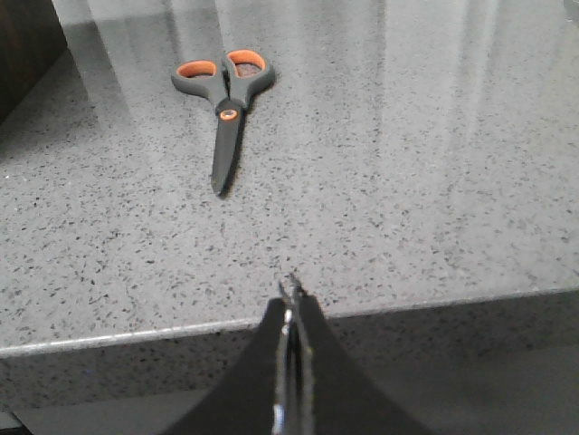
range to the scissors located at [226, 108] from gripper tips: 213 millimeters
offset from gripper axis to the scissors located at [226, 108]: left: 43 millimeters / up: 29 millimeters
